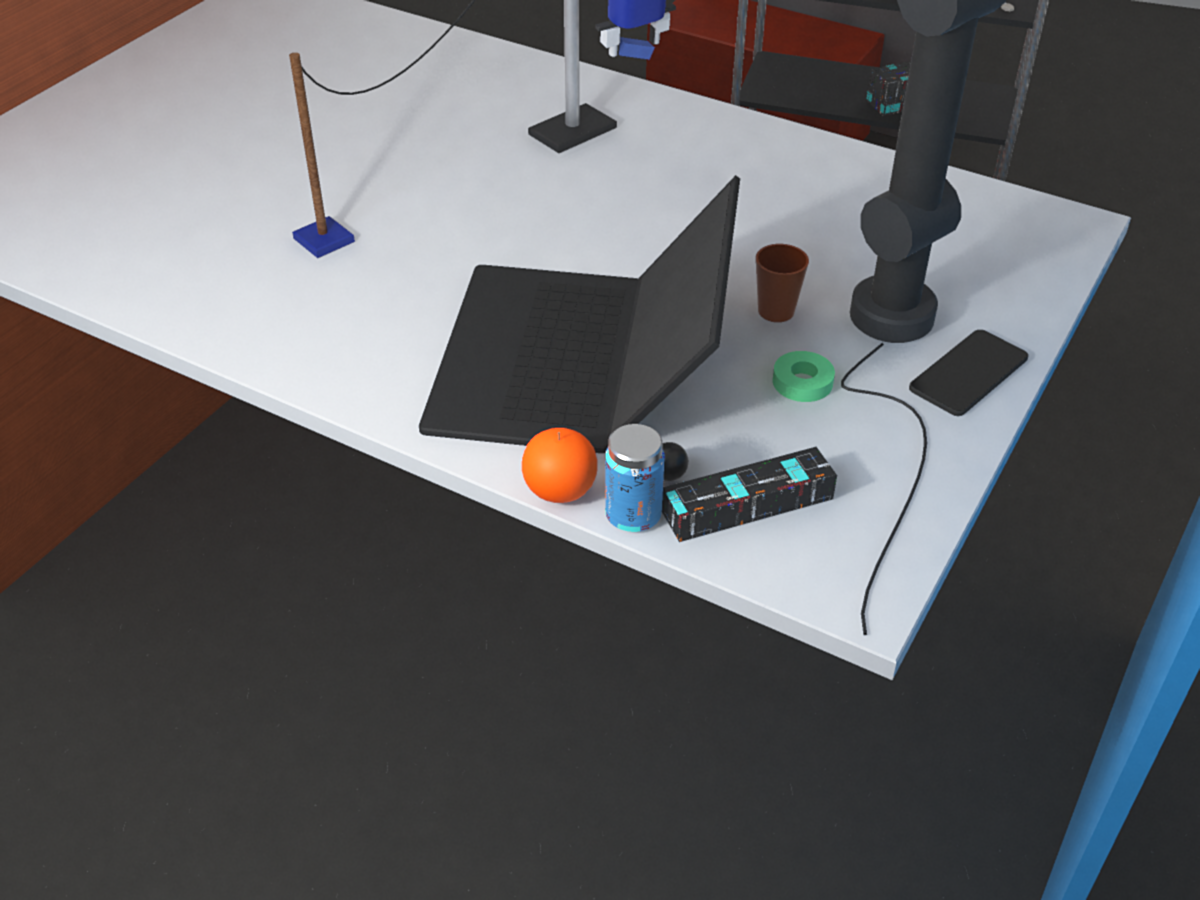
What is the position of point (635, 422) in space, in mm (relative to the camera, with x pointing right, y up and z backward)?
(39, 30, -1501)

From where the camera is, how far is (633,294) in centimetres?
173.9

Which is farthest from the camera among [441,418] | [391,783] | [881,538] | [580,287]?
[391,783]

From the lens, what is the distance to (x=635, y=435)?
1405 millimetres

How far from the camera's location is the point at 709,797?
2139 millimetres

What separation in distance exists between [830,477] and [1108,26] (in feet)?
10.324

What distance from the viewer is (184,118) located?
2.075m

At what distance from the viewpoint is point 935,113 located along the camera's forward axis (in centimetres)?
149.4

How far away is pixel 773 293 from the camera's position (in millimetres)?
1682

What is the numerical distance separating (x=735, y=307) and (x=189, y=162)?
0.837m

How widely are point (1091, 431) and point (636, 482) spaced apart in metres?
1.663

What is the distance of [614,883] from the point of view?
203.1cm

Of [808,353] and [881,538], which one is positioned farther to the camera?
[808,353]

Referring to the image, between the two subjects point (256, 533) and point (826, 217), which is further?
point (256, 533)

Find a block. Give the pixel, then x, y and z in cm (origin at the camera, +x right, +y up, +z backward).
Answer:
(635, 48), at (4.9, 55.2, -188.6)

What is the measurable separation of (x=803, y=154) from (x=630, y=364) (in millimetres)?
584

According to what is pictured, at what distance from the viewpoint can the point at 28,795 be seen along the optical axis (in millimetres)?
2135

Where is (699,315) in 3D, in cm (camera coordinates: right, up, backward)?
(10.8, 14.6, -148.9)

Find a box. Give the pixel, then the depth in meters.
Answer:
(748, 493), 1.444 meters
